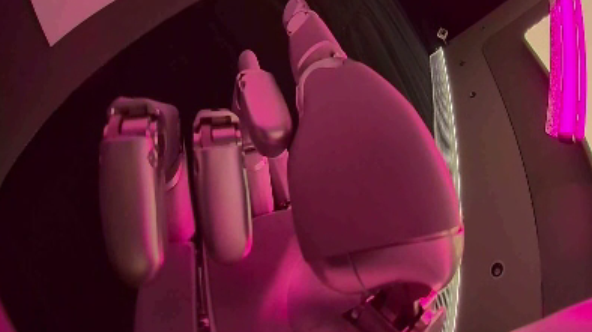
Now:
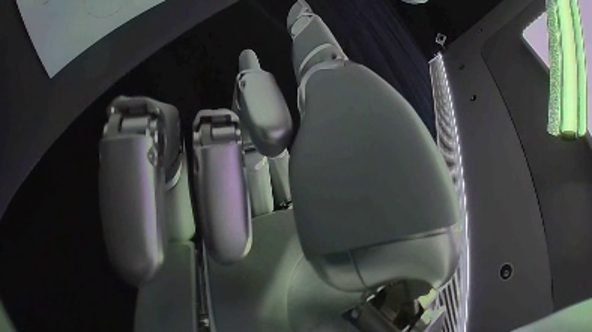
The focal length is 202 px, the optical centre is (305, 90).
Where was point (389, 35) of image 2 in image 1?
[391, 26]
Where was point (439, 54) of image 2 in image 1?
[440, 49]
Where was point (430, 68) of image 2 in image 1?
[431, 62]
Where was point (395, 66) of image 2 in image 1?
[396, 58]
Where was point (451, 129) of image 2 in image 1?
[449, 126]
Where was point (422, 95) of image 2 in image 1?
[422, 89]
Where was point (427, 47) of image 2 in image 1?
[429, 40]
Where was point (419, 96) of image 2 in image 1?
[419, 91]
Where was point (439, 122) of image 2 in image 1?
[437, 118]
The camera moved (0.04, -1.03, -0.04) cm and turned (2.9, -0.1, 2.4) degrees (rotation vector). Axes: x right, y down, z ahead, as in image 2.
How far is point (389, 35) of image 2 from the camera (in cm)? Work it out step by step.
Same point in image 1: (391, 26)
Lens distortion: too large to triangulate
Depth by eye ≈ 182.9 cm
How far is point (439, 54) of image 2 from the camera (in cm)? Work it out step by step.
Same point in image 1: (440, 49)
Lens distortion: too large to triangulate
Depth by eye ≈ 234.1 cm
